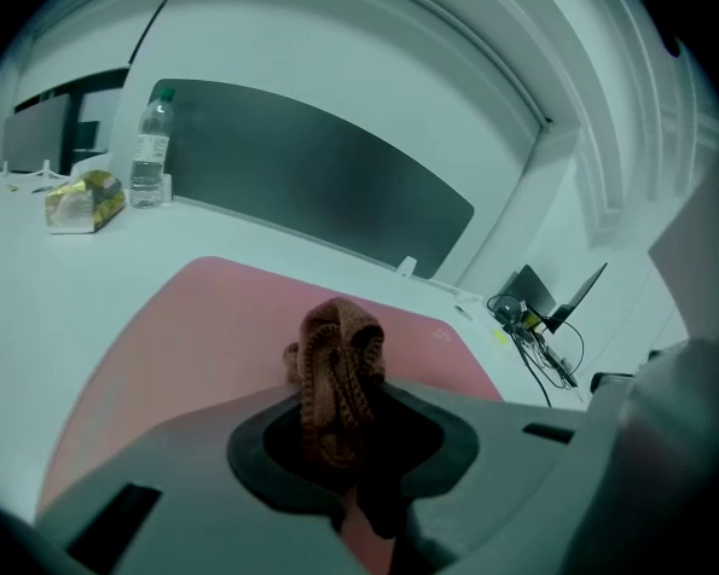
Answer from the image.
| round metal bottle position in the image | Not found. |
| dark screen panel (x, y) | (x=315, y=166) |
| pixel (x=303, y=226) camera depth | 36 cm. |
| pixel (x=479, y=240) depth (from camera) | 82 cm. |
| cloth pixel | (x=336, y=359) |
